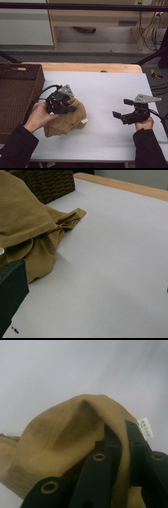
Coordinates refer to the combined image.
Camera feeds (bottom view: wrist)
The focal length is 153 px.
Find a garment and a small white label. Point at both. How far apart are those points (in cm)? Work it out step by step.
Garment: at (70, 434), depth ~ 10.6 cm
Small white label: at (146, 427), depth ~ 26.2 cm
Difference in the image plane ~ 9.8 cm
Depth difference = 26.2 - 10.6 = 15.6 cm
Straight-line distance = sqrt(difference in the image plane**2 + depth difference**2) = sqrt(9.8**2 + 15.6**2) = 18.4 cm
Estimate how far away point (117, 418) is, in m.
0.092
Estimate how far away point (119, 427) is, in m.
0.090
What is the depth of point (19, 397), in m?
0.276
